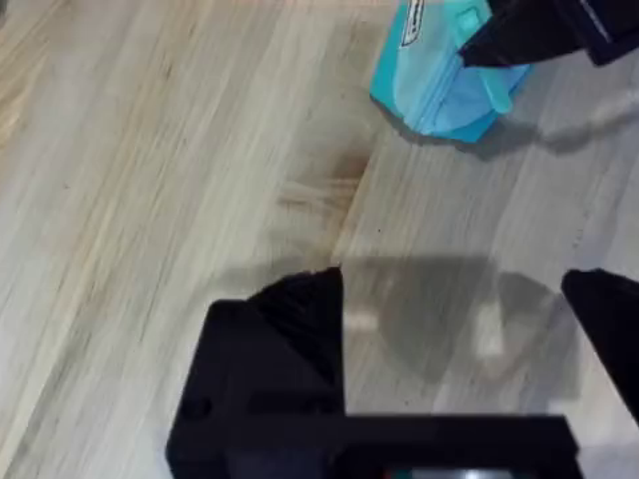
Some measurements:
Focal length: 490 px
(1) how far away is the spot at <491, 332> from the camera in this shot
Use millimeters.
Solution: 292 millimeters
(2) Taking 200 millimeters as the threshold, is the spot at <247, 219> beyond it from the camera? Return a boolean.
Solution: true
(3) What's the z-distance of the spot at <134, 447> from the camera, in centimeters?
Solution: 30.4 centimeters
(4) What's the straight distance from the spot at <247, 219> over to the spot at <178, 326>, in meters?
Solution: 0.080 meters
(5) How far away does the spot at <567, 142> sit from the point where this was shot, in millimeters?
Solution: 301 millimeters
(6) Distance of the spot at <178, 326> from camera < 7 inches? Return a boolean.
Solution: false
